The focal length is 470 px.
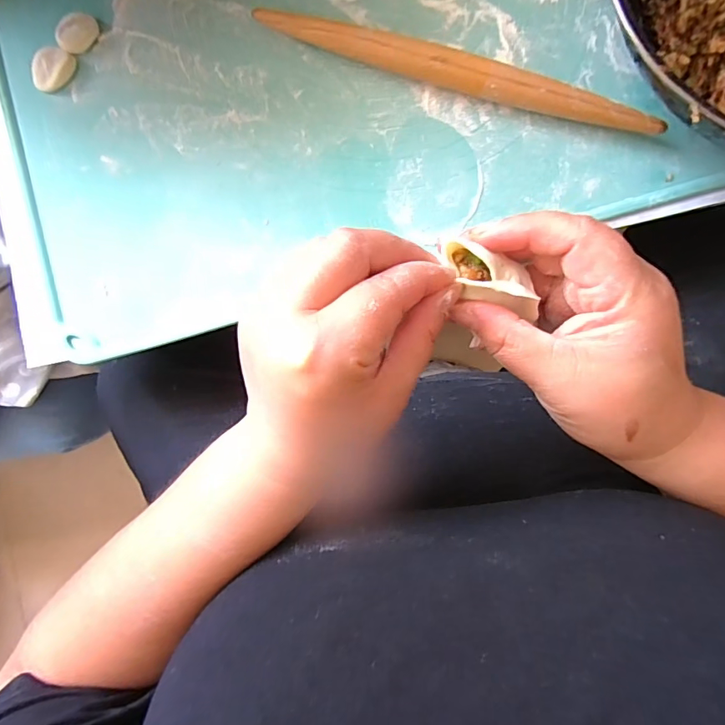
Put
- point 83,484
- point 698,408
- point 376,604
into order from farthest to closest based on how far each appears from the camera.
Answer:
point 83,484 > point 698,408 > point 376,604

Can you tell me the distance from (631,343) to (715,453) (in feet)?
0.229

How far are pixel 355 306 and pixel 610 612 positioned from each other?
0.135 meters

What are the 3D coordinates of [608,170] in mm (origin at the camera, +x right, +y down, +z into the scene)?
(192, -150, 366)

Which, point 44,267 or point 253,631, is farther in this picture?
point 44,267

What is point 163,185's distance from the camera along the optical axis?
1.321 ft

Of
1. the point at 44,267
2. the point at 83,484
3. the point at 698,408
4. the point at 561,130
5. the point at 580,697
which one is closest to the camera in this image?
the point at 580,697

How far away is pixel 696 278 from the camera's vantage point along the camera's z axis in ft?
1.387

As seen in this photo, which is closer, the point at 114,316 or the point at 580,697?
the point at 580,697

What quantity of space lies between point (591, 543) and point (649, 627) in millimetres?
32

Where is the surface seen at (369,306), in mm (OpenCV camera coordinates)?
(3, -20, 166)

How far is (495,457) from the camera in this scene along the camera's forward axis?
0.926ft

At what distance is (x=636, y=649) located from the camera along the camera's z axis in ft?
0.488

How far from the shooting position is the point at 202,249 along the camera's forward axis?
398mm

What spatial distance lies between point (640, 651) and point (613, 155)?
1.154 feet

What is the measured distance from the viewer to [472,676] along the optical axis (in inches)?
6.02

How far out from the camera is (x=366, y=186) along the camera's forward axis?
38.5 centimetres

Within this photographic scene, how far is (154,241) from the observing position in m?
0.401

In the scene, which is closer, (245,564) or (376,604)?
(376,604)

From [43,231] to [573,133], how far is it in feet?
1.493

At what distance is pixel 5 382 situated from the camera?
0.561m

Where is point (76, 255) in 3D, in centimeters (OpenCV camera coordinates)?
(-25.0, -9.4, 41.0)

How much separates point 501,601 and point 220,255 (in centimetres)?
33.5
